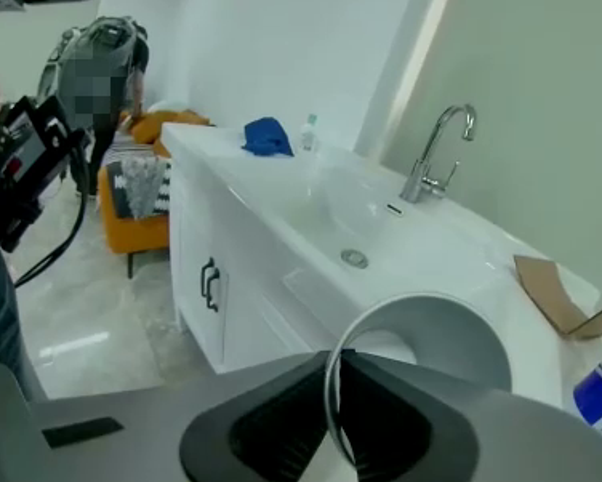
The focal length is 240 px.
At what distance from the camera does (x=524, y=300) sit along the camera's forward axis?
0.298 m

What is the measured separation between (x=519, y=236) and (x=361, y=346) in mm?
734

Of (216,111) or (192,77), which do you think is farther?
(192,77)

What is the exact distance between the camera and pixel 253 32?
1.064 metres

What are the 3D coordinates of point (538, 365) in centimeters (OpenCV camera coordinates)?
(26.7, 15.0, 17.6)

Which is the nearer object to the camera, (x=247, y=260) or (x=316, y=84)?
(x=247, y=260)

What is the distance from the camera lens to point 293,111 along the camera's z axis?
0.915m

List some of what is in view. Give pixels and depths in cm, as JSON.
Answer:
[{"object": "thin cup wall", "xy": [433, 338], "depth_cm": 11.1}, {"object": "black handle", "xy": [212, 277], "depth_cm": 49.0}, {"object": "faucet", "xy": [415, 184], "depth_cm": 53.7}]

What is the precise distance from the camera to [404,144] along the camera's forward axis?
758 millimetres

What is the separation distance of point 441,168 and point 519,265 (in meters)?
0.435

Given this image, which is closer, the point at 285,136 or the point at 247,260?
the point at 247,260

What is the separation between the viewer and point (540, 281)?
1.060ft

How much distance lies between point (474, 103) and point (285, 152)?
2.008ft

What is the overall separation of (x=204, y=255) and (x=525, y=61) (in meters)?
1.033

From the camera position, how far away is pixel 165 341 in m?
0.905

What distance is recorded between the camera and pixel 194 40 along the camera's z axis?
1.706m

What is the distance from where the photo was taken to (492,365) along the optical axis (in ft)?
0.292

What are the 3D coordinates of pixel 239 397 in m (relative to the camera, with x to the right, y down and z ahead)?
(-0.020, 0.048, 0.066)
